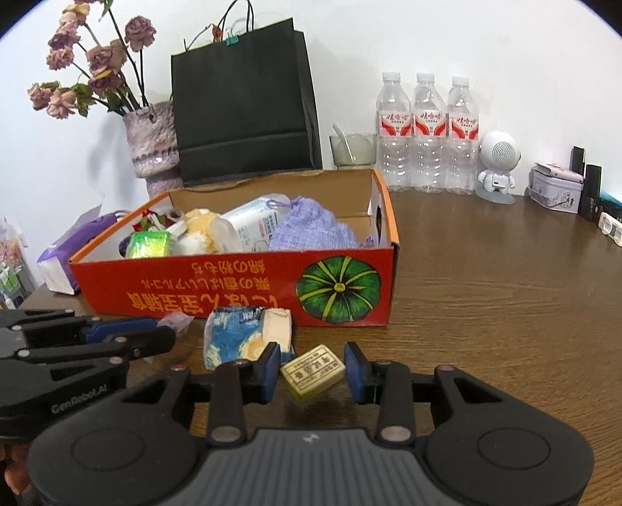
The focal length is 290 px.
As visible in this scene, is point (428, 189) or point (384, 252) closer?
point (384, 252)

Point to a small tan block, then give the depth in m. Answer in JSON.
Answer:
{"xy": [311, 375], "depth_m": 0.132}

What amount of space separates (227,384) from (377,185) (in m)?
0.285

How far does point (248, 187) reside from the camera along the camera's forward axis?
388mm

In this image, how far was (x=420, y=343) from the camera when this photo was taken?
0.196 meters

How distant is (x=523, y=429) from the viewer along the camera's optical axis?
4.7 centimetres

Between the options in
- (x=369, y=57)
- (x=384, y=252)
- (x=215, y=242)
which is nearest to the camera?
(x=384, y=252)

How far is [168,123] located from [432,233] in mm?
514

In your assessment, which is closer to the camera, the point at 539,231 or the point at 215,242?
the point at 215,242

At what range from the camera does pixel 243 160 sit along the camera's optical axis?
1.487 feet

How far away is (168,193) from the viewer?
405 millimetres

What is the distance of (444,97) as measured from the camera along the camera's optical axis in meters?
0.409

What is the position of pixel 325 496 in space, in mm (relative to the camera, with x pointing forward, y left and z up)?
(39, -2, -37)

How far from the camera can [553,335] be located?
0.572ft

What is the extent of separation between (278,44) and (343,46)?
5.64 inches

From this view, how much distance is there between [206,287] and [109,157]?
0.722 metres

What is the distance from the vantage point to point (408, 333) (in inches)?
8.09

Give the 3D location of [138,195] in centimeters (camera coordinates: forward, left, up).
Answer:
(66.1, 47.1, 23.1)
